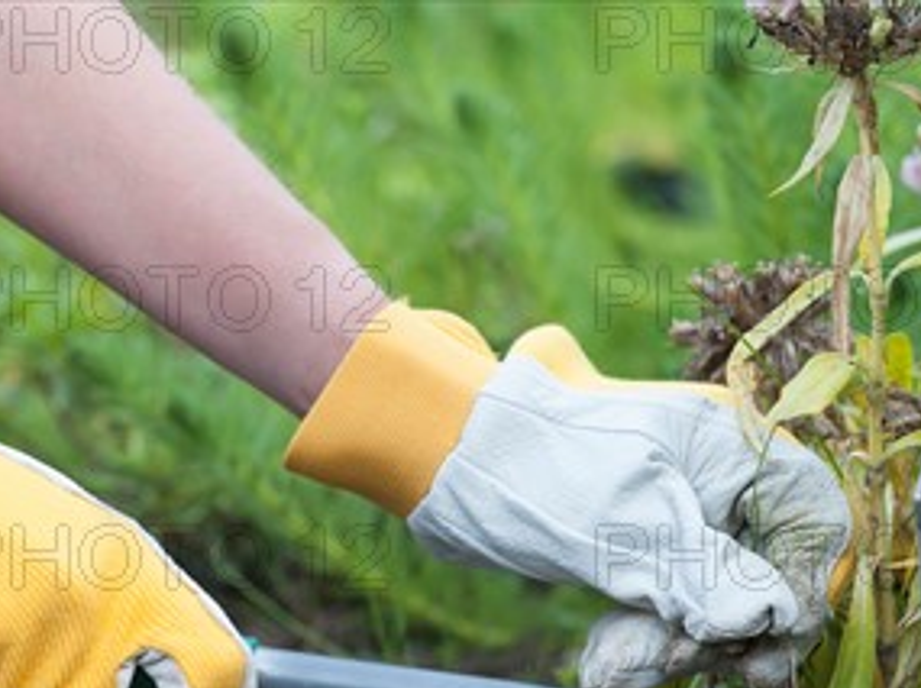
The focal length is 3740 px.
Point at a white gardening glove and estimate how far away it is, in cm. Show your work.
Pixel: (567, 486)
Opposite edges: (334, 376), (819, 595)
Apparent size = √((819 - 334)² + (595 - 376)²) = 532 px
Physical size ≈ 18.6 cm
Distance = focal length × physical size / apparent size = 3740 × 18.6 / 532 = 130.8 cm
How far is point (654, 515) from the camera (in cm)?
128.3
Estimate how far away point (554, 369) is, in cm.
132.7
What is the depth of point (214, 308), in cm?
134.4
